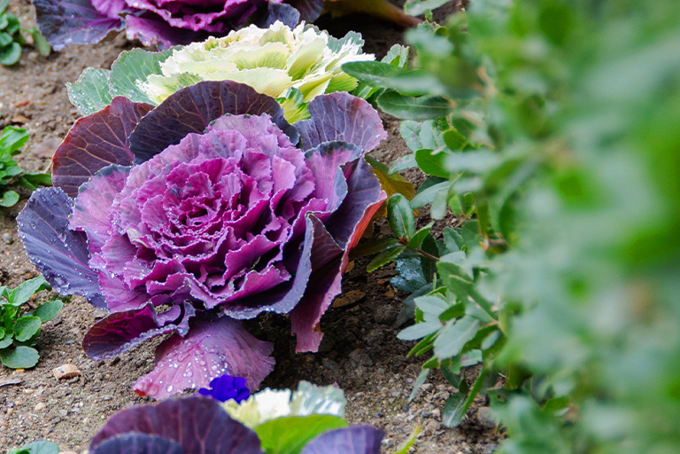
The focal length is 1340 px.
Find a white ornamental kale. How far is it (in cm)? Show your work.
Pixel: (265, 64)
Edges: (139, 83), (373, 57)
Apparent size = √((373 - 139)² + (83 - 57)²) = 235 px
Physical size ≈ 18.9 cm
Distance from the camera = focal length × physical size / apparent size = 1340 × 18.9 / 235 = 107.8 cm
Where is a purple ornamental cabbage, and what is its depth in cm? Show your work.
Pixel: (206, 223)
Edges: (44, 276), (371, 169)
Apparent size = √((371 - 44)² + (276 - 169)²) = 344 px
Physical size ≈ 25.4 cm
Distance from the camera = focal length × physical size / apparent size = 1340 × 25.4 / 344 = 98.9 cm
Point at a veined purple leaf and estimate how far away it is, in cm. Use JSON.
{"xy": [197, 439], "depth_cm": 82.5}
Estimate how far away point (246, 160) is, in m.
1.000
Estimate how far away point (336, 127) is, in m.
1.036
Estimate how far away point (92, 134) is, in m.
1.067
